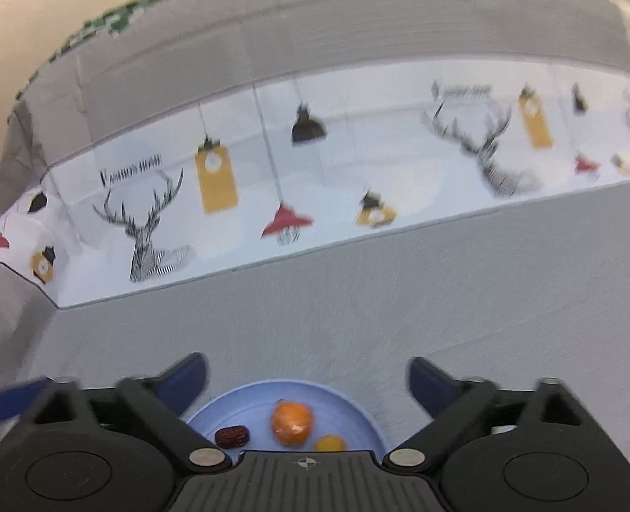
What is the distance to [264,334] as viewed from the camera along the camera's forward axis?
37.3 centimetres

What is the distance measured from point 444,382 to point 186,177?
541 mm

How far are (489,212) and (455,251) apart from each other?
0.12 m

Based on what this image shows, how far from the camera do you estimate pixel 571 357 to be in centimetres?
25.7

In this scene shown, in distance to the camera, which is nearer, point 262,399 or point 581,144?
point 262,399

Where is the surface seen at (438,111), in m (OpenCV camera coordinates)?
(0.213, -0.252, 0.524)

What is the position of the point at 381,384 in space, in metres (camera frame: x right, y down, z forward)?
(0.062, 0.118, 0.294)

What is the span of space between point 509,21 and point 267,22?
0.47 meters

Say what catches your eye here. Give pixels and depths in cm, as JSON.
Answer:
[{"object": "yellow fruit", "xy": [330, 443], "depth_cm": 23.7}, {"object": "orange fruit", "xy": [292, 422], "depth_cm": 25.0}, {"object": "date", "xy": [232, 436], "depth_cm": 25.9}]

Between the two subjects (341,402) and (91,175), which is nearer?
(341,402)

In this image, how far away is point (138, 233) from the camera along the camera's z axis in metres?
0.55

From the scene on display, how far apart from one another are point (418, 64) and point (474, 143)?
16.8 cm

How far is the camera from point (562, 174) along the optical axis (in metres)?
0.51

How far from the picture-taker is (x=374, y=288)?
1.302 feet

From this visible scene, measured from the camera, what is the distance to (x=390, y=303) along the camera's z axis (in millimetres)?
372

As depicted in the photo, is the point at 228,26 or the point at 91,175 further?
the point at 91,175

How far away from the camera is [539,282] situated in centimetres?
34.4

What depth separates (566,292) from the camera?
32.1 centimetres
